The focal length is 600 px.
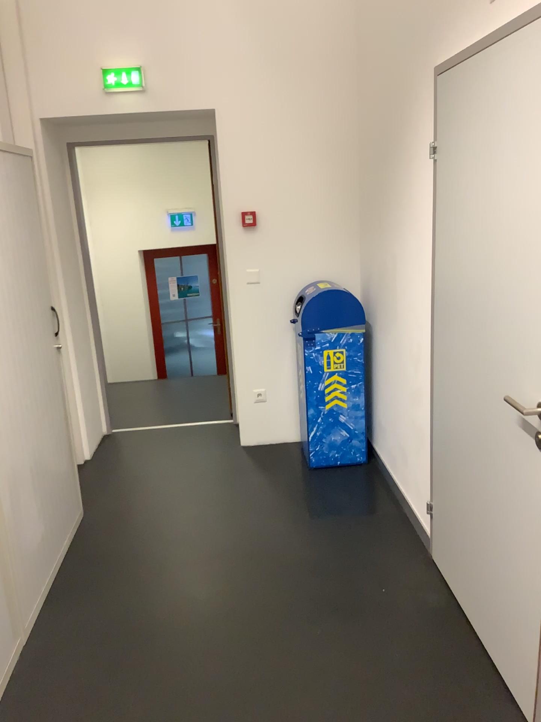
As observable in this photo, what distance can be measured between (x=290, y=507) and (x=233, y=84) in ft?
7.89

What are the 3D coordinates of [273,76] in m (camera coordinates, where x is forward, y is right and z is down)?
(3.49, 0.02, -1.60)

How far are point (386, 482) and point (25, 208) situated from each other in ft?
7.78

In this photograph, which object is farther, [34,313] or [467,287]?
[34,313]

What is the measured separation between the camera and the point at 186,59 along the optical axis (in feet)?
11.3

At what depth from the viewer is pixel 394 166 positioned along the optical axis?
9.37 ft

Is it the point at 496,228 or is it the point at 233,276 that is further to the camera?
the point at 233,276

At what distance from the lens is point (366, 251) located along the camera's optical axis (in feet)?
11.7

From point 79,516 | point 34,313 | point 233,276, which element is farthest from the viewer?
point 233,276

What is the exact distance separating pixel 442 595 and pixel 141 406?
3069 mm

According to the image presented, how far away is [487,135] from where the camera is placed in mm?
1786

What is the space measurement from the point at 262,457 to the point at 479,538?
6.32 ft

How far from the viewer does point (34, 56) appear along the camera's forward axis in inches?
133

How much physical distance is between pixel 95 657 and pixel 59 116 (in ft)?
9.32

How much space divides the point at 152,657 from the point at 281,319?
2.18 meters

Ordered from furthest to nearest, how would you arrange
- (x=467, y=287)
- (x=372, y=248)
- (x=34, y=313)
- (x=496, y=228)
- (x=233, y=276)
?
(x=233, y=276) → (x=372, y=248) → (x=34, y=313) → (x=467, y=287) → (x=496, y=228)

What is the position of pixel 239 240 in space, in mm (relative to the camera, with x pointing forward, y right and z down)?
(3709, -183, -695)

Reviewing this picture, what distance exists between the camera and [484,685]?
2002 mm

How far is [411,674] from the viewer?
6.77 ft

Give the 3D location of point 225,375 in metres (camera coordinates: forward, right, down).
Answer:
(4.02, -0.29, 0.15)

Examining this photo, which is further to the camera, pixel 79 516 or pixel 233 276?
pixel 233 276

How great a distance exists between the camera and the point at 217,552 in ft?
9.30

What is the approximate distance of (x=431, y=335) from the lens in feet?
8.05
